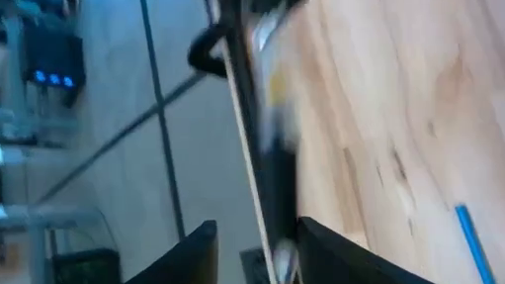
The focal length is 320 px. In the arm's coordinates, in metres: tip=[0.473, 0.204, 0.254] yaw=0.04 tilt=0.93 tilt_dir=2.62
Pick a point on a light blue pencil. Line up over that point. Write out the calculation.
Light blue pencil: pixel (477, 247)
Where the gripper would land: (456, 217)
Offset right in the picture ≈ 0.012 m
Offset up in the picture ≈ -0.025 m
Picture right, in the arm's axes = (cos(yaw), sin(yaw)) = (cos(0.04), sin(0.04)) = (0.999, 0.040)
Picture up, in the arm's axes = (-sin(yaw), cos(yaw)) = (-0.040, 0.999)
Move = offset right · picture right + offset up · picture up = 0.012 · (0.999, 0.040) + (-0.025) · (-0.040, 0.999) = (0.013, -0.024) m
Target = tip + move = (0.473, 0.204) + (0.013, -0.024) = (0.486, 0.180) m
Distance to move = √(0.013² + (-0.024)²) = 0.027 m
Lined up before the move (within 0.02 m)? 0.027 ≥ 0.02, so no
